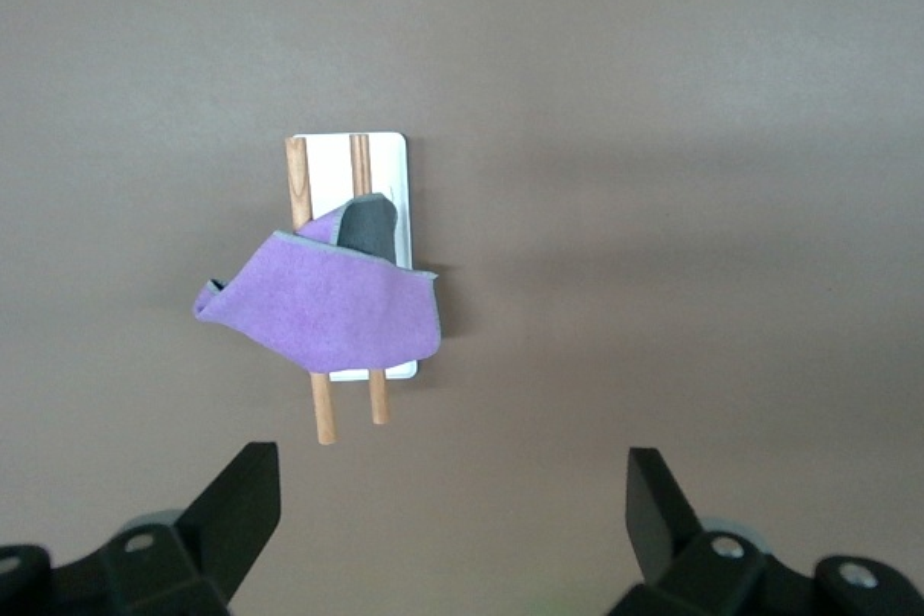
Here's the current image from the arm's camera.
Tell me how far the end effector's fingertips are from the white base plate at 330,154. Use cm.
43.7 cm in a straight line.
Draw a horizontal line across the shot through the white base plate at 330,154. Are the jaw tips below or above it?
The jaw tips appear below the white base plate at 330,154 in the shot.
